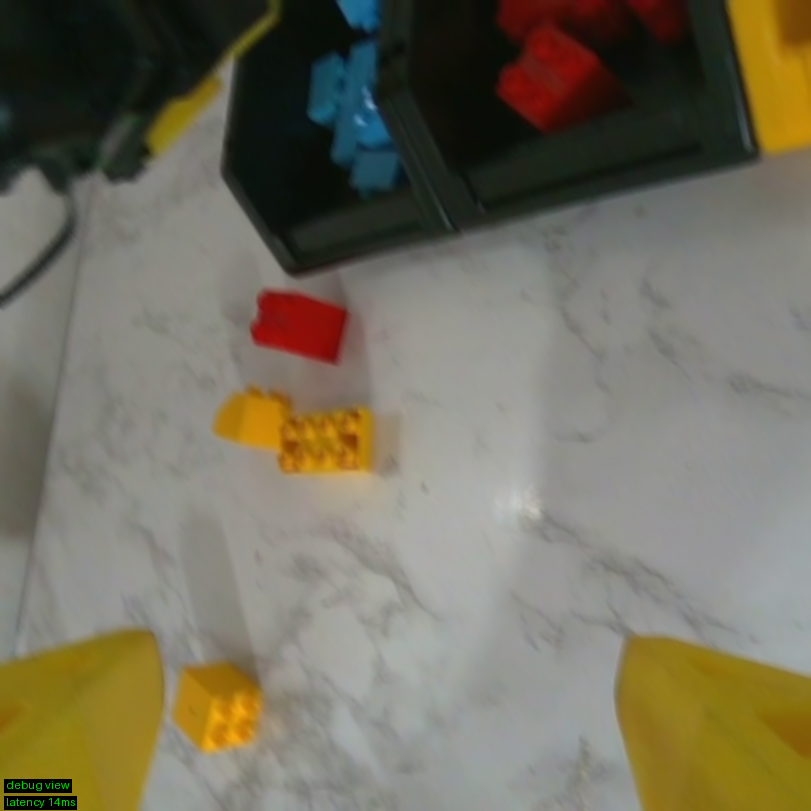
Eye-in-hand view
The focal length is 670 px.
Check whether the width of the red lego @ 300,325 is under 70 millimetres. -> yes
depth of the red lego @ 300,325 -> approximately 357 millimetres
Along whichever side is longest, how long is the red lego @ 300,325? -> approximately 50 millimetres
